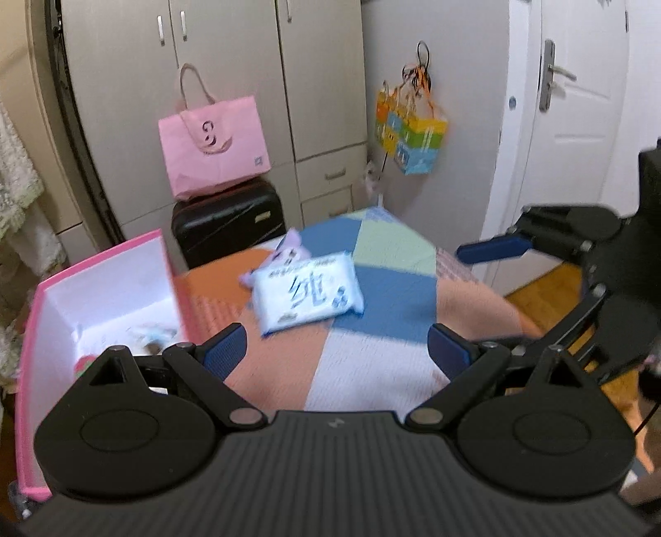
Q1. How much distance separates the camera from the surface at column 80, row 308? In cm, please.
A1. 31.7 cm.

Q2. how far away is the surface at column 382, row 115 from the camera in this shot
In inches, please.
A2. 37.4 in.

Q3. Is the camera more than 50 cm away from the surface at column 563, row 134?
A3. Yep.

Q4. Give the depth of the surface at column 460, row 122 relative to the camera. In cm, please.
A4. 77.7 cm.

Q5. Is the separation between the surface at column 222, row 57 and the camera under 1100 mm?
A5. Yep.

